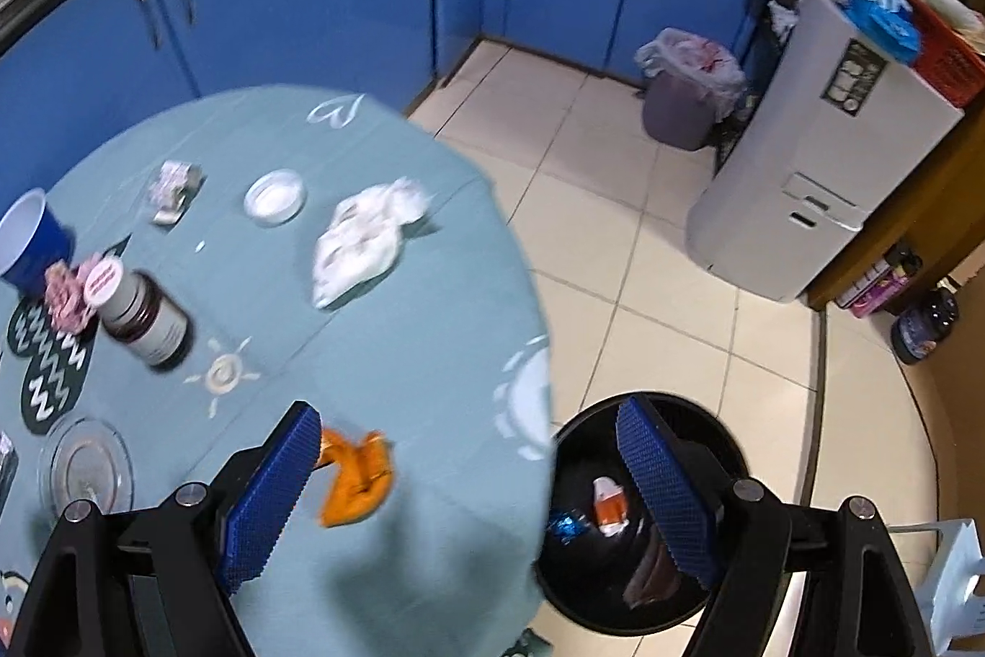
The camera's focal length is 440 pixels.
1. If this image had been mistakenly mirrored left-to-right, on which side of the white tissue wad would the brown bottle at (143, 319) appear, right or left?
right
2. After mirroring the image left-to-right, would the brown bottle at (143, 319) sit to the left or right of the white tissue wad?
right
